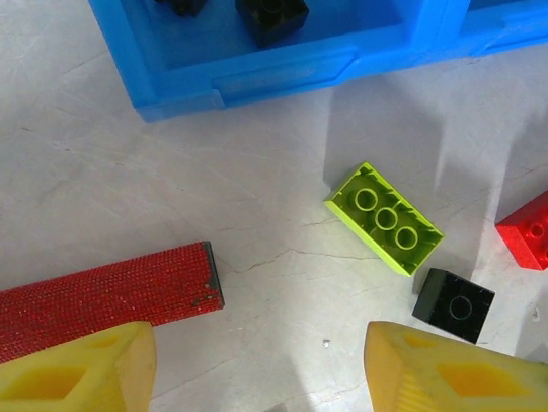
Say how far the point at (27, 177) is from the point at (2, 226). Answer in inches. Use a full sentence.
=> The direct distance between the point at (27, 177) and the point at (2, 226) works out to 1.3 inches.
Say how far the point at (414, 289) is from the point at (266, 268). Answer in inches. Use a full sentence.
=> The direct distance between the point at (414, 289) and the point at (266, 268) works out to 3.7 inches.
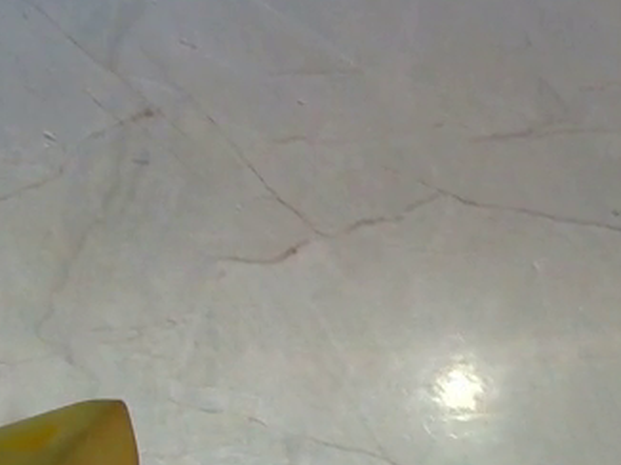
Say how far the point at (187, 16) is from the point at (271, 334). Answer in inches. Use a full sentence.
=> The direct distance between the point at (187, 16) and the point at (271, 334) works out to 3.6 inches.
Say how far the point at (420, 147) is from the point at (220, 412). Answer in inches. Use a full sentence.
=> The direct distance between the point at (420, 147) and the point at (220, 412) works out to 4.1 inches.
